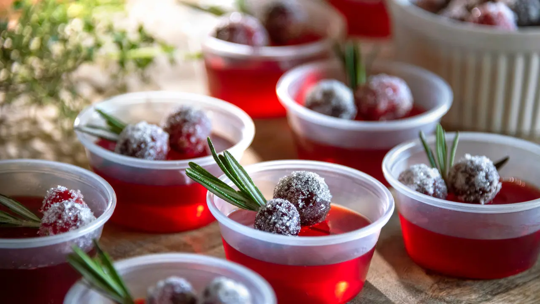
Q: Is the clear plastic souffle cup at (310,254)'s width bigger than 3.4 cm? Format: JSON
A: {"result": true}
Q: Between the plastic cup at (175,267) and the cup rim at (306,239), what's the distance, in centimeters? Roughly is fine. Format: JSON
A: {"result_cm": 4}
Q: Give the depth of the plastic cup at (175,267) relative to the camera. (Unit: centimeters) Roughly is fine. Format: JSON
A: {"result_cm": 31}
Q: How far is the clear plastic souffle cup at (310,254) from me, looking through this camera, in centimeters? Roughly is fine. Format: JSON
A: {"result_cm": 32}
